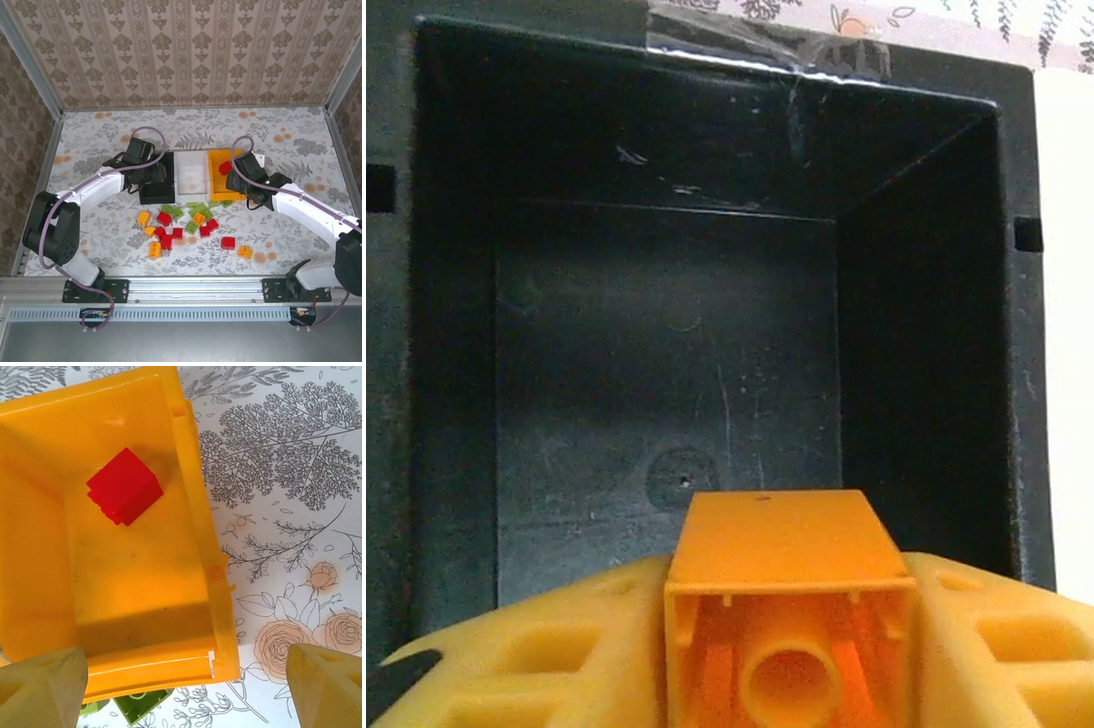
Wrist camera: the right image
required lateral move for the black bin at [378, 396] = left
